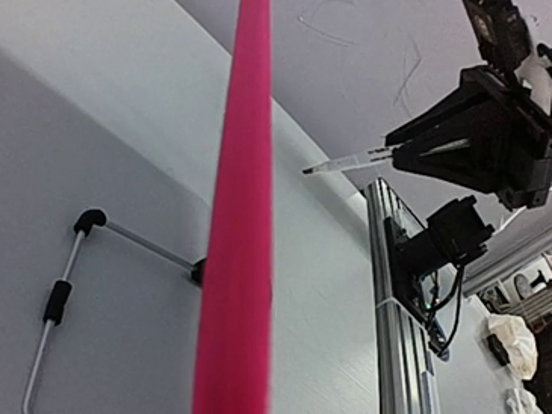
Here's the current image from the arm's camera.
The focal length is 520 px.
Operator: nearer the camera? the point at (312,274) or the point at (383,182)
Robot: The point at (312,274)
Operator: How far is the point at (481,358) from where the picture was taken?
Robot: 87.7 centimeters
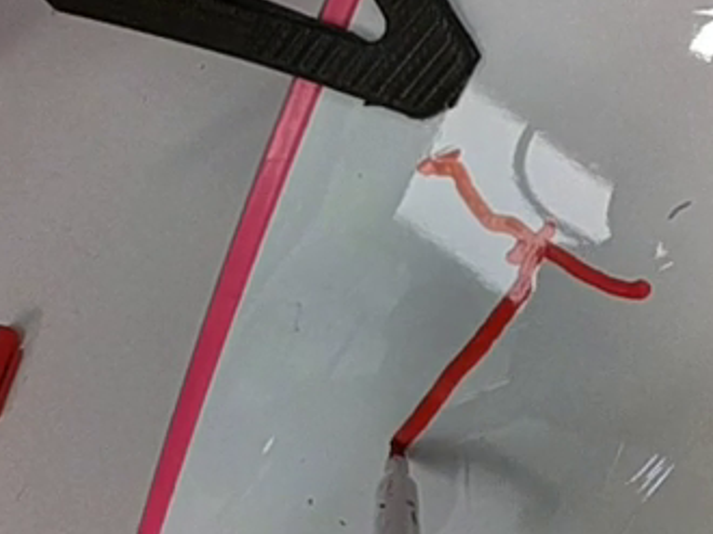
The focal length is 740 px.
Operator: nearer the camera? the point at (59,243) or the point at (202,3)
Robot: The point at (202,3)
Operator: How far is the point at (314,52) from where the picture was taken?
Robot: 13.2 centimeters
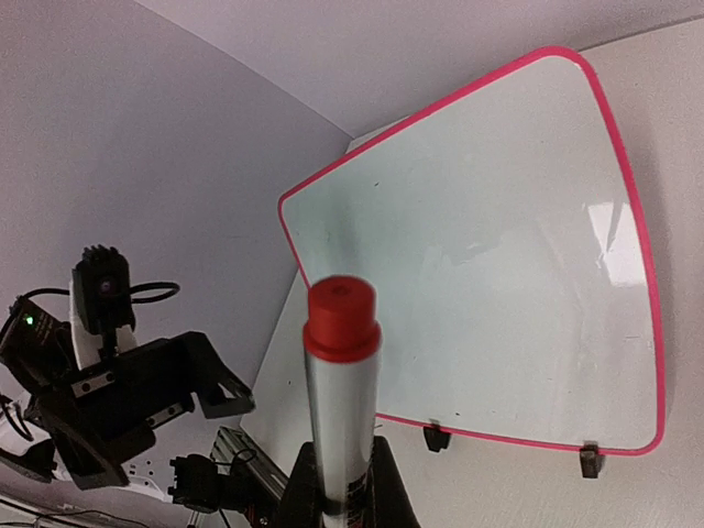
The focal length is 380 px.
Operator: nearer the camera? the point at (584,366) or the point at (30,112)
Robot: The point at (584,366)
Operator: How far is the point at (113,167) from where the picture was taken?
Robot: 61.3 centimeters
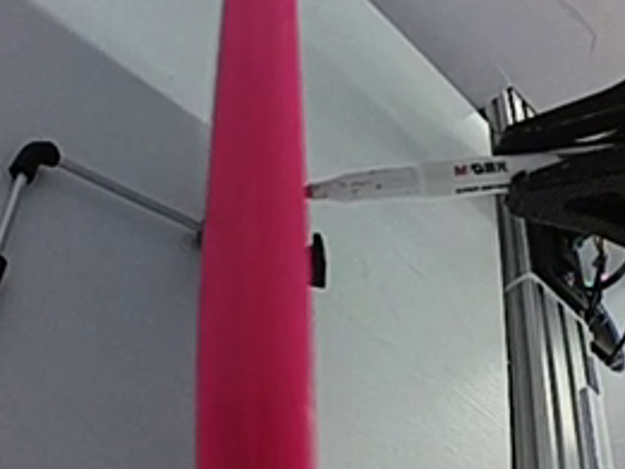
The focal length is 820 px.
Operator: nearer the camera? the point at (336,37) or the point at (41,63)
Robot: The point at (41,63)
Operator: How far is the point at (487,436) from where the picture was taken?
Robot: 49.7 centimeters
